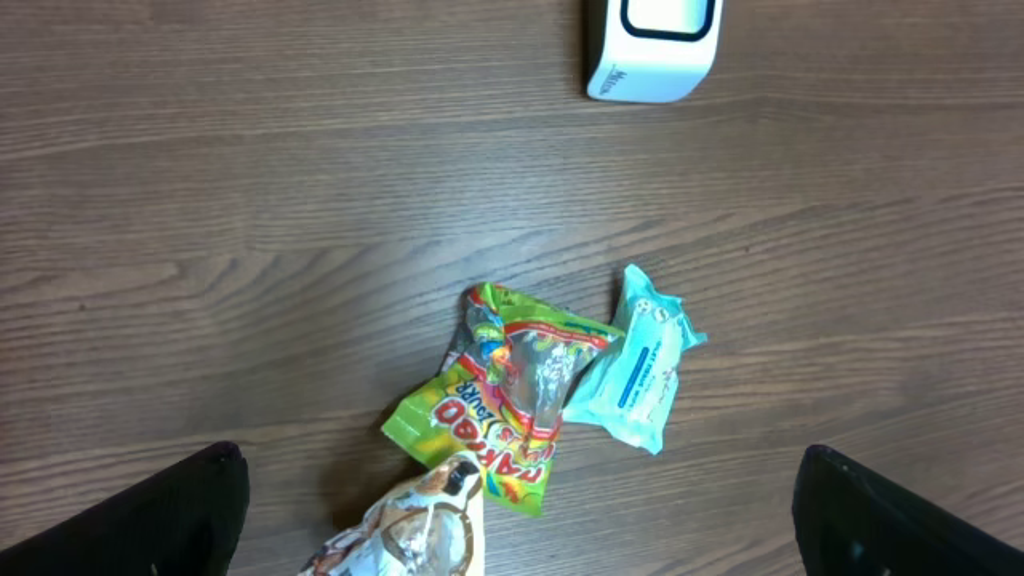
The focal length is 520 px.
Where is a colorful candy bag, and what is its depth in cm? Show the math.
Position in the image: (485, 408)
Edge pixels: (470, 449), (539, 299)
Size in the image = sqrt((539 - 470)^2 + (449 - 299)^2) = 165 px
Real size ≈ 11.8 cm
Depth = focal length * real size / size in the image = 520 * 11.8 / 165 = 37.2 cm
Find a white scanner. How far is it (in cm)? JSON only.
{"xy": [652, 37], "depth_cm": 37.3}
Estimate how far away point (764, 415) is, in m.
0.454
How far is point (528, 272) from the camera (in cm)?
41.9
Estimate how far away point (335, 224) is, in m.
0.392
